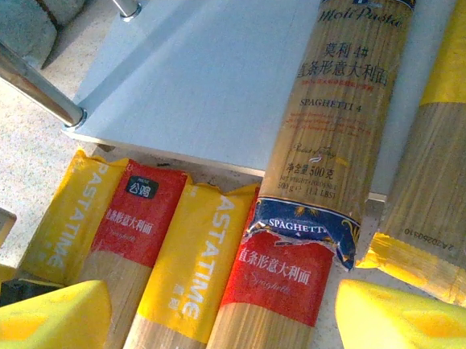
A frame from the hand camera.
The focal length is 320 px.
What planar nudge makes the fingers point straight at the shelf yellow pack at (434, 144)? Round it.
Answer:
0.14 m right, then 0.00 m up
Quick check: fingertips to the shelf yellow pack at (434, 144), along the approach axis, how far? Round it.
Answer:
0.13 m
